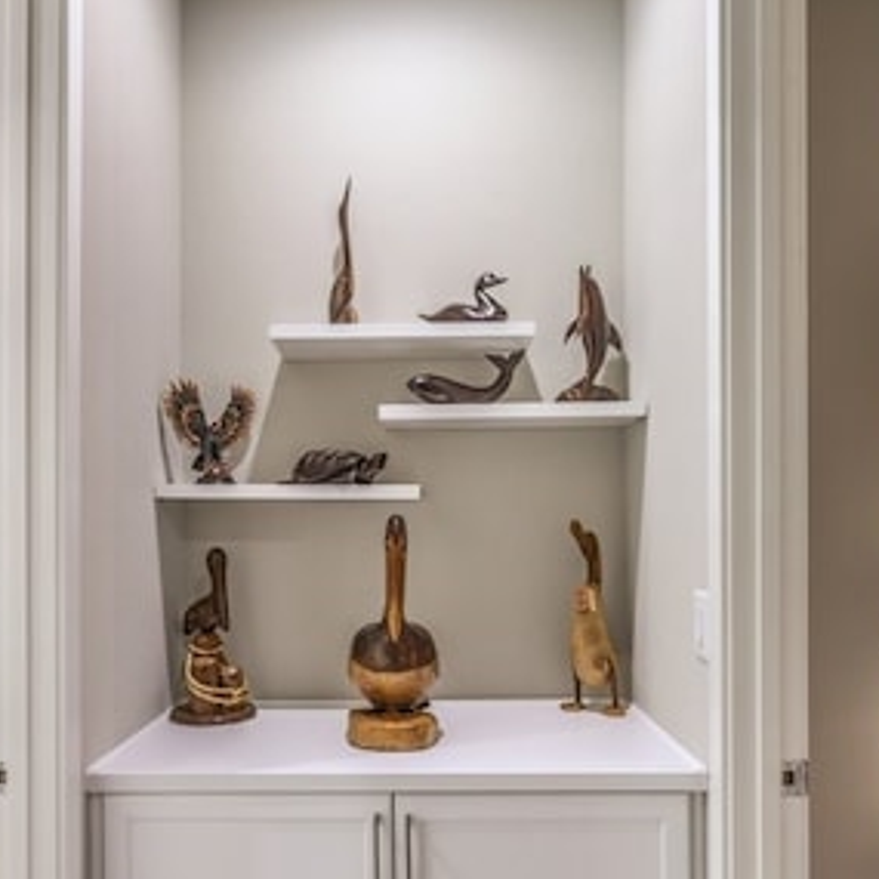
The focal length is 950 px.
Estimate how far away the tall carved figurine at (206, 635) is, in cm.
209.6
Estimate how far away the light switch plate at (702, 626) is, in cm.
165.5
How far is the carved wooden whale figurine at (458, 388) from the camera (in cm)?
214.3
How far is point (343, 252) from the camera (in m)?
2.26
